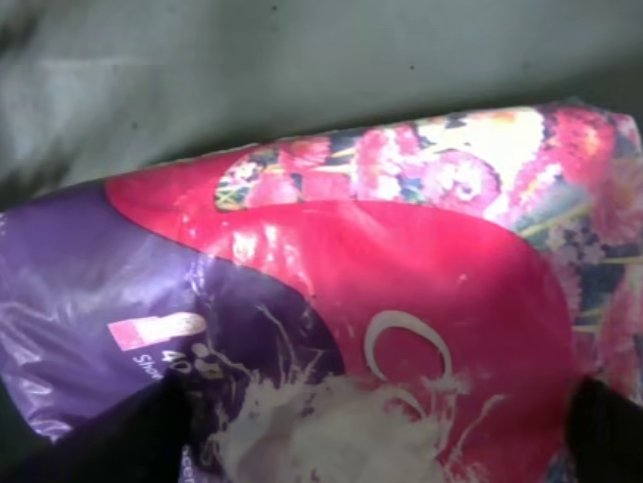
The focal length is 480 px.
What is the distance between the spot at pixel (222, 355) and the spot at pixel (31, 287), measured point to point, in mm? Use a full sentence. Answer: The 3D distance between the spot at pixel (222, 355) and the spot at pixel (31, 287) comes to 34 mm.
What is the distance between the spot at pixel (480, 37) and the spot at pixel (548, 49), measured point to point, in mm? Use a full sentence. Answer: The 3D distance between the spot at pixel (480, 37) and the spot at pixel (548, 49) comes to 17 mm.
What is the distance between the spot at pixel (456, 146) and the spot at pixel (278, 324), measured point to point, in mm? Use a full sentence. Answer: The 3D distance between the spot at pixel (456, 146) and the spot at pixel (278, 324) comes to 42 mm.
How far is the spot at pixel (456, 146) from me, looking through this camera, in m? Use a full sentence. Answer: The spot at pixel (456, 146) sits 0.077 m from the camera.
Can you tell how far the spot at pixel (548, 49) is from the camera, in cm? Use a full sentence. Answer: Relative to the camera, the spot at pixel (548, 49) sits at a depth of 11.1 cm.
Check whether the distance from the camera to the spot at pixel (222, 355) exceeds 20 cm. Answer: no
